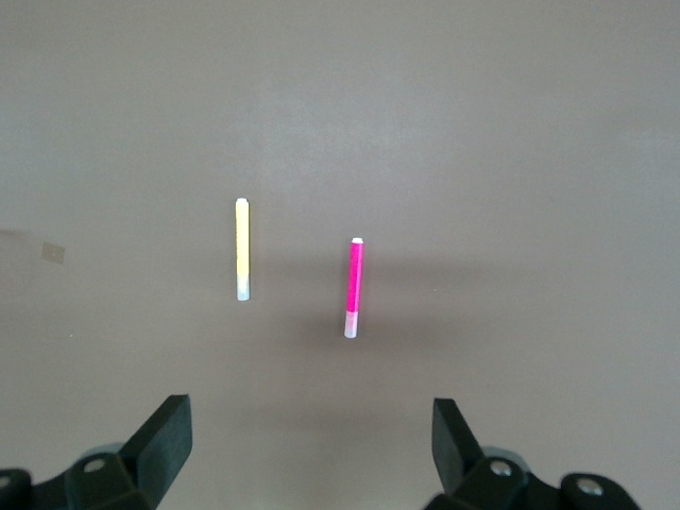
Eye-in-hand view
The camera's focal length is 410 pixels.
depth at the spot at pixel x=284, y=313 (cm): 55.5
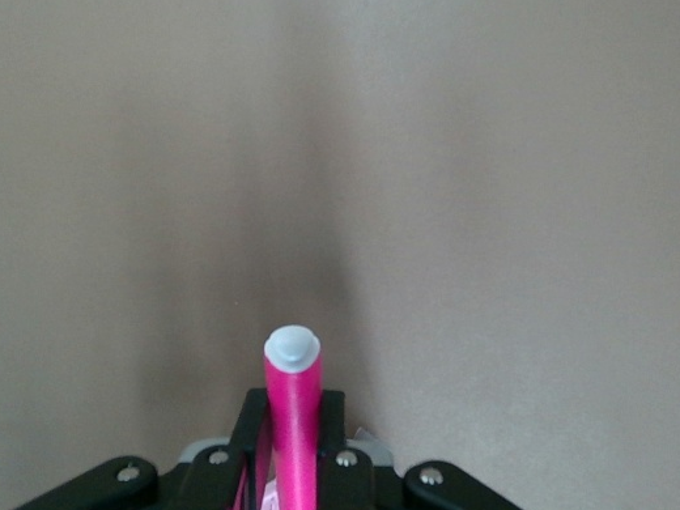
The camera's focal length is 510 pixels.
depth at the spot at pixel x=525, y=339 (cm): 30.1
